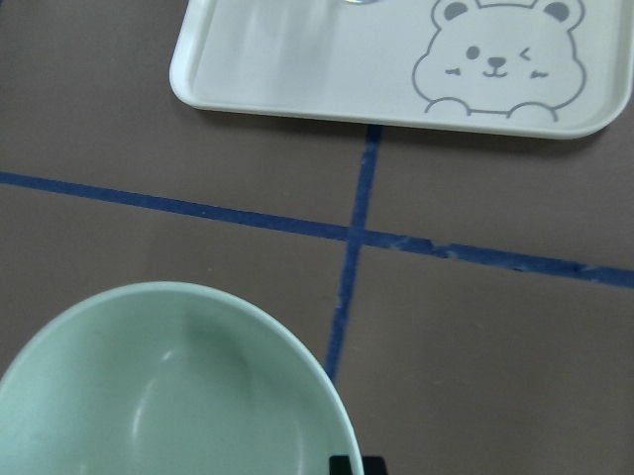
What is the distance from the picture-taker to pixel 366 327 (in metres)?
0.282

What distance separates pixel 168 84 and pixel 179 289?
0.820 ft

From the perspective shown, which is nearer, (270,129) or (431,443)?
(431,443)

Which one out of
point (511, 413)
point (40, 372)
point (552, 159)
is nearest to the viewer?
point (40, 372)

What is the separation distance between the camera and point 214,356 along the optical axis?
7.38 inches

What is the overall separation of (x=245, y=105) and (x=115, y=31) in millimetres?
161

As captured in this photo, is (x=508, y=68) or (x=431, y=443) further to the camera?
(x=508, y=68)

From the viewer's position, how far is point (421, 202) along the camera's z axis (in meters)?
0.288

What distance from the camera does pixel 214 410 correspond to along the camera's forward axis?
188mm

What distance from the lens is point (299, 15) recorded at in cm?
34.2

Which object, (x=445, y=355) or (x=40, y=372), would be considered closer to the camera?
(x=40, y=372)

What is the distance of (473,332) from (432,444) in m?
0.067

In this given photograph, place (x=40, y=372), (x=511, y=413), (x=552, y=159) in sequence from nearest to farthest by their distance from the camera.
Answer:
(x=40, y=372) → (x=511, y=413) → (x=552, y=159)

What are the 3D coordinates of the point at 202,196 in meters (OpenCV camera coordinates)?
(-0.084, -0.029, 0.334)

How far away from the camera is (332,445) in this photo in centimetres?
16.7

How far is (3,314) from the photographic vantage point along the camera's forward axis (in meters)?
0.363

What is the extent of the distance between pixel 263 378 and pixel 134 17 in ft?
1.140

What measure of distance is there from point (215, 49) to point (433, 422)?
30.6 cm

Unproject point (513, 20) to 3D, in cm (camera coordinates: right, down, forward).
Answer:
(12.6, -13.9, 29.4)

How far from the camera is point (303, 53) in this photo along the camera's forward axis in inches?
13.12

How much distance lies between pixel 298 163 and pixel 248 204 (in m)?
0.046

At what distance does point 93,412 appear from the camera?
0.594ft

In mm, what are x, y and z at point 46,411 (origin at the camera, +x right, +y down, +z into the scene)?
(-102, 66, 171)
